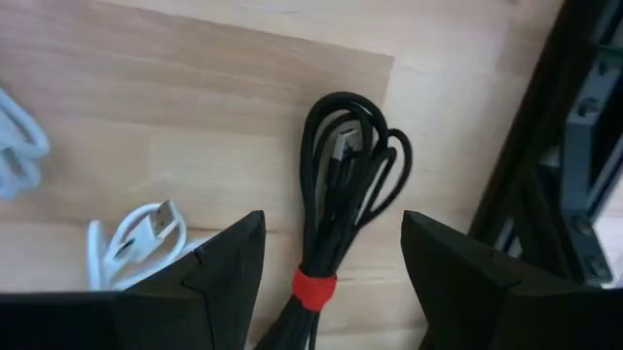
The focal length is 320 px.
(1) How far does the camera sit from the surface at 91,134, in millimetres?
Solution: 125 mm.
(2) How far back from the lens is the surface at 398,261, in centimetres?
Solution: 19.6 cm.
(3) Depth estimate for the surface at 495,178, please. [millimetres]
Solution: 183 mm.
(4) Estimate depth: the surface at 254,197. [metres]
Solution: 0.154 m.
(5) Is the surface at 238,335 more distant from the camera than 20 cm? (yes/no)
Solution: No.
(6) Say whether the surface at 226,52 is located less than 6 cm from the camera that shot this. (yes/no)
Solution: No.
